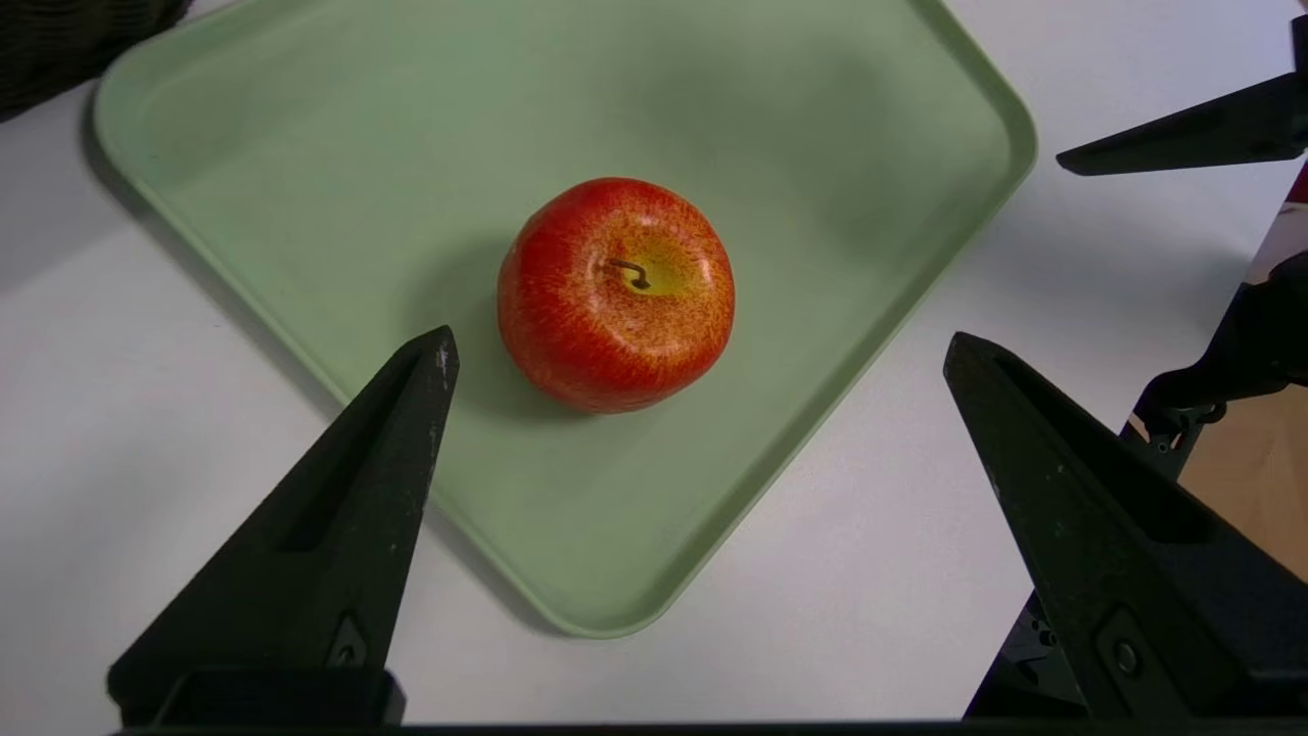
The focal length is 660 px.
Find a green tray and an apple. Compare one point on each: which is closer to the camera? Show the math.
Green tray: at (347, 136), depth ≈ 25.1 cm
Apple: at (615, 297), depth ≈ 19.9 cm
Compare the depths: 19.9 < 25.1
Closer to the camera: apple
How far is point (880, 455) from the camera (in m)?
0.303
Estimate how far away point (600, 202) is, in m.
0.205
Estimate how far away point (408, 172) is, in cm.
25.6
